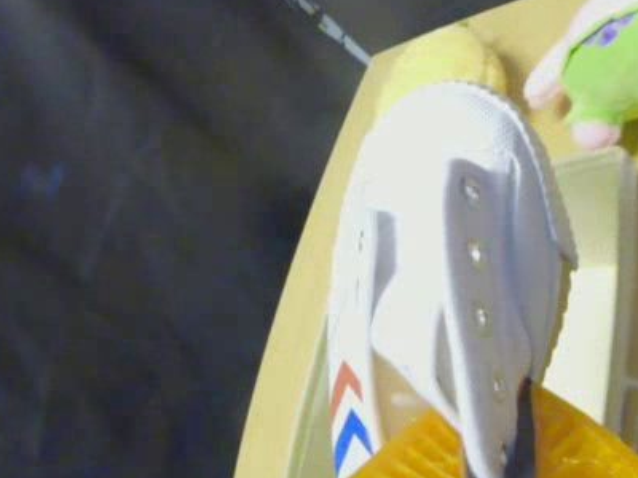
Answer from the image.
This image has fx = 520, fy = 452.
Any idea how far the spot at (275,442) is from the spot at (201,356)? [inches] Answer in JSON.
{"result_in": 8.3}
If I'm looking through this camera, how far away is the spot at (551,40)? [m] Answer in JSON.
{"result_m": 0.530}
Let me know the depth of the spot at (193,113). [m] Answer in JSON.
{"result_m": 0.808}
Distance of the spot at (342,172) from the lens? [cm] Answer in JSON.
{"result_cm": 76.1}
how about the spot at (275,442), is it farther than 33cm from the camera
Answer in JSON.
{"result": true}
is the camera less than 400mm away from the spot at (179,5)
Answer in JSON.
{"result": false}
